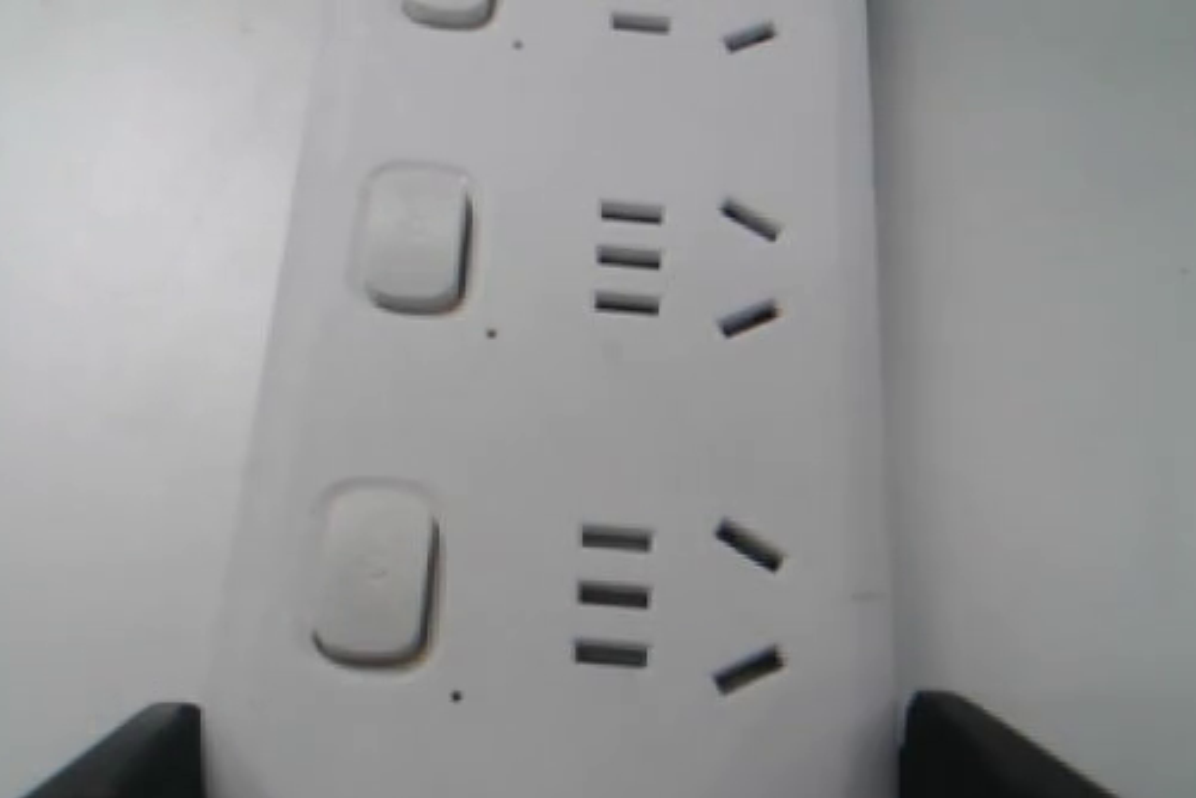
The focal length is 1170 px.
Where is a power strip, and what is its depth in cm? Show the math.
Pixel: (552, 677)
Edge pixels: (249, 471), (882, 471)
Apparent span = 882 - 249 = 633 px
Physical span ≈ 6.3 cm
Depth = focal length × physical span / apparent span = 1170 × 6.3 / 633 = 11.6 cm
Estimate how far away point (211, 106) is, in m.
0.175
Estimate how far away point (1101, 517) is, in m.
0.160
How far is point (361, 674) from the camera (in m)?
0.106
